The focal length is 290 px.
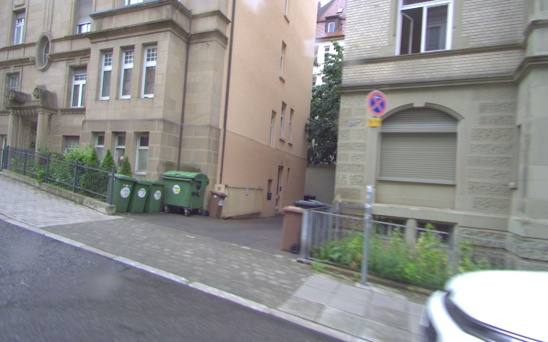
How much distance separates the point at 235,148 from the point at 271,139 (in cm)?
427

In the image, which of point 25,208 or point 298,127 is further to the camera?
point 298,127

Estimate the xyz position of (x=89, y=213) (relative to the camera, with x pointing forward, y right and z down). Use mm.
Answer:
(7622, -4802, 1076)

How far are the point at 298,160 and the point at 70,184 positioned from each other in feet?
44.4

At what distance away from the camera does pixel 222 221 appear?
33.7ft

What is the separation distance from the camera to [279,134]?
55.3ft

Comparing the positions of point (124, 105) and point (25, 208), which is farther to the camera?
point (124, 105)

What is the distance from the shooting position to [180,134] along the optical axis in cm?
1113

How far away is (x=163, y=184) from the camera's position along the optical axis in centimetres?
970

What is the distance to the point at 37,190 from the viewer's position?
9.89 meters

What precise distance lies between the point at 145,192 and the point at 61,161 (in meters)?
5.05

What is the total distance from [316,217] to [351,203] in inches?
99.0

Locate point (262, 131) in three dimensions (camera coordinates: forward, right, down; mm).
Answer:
(14839, -579, -1902)

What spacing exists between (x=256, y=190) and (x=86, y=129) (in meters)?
7.46

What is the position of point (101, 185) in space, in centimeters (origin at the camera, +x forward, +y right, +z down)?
(870, -511, 41)

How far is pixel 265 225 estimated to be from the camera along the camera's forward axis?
1139 cm

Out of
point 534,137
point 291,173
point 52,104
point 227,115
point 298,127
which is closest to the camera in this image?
point 534,137

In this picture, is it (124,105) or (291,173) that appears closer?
(124,105)

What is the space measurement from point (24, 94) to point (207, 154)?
1157cm

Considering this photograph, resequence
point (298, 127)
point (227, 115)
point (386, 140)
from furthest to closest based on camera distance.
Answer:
1. point (298, 127)
2. point (227, 115)
3. point (386, 140)

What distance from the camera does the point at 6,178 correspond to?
11.9 meters

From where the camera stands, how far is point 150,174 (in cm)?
1030

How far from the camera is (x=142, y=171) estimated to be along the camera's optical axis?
35.0 feet
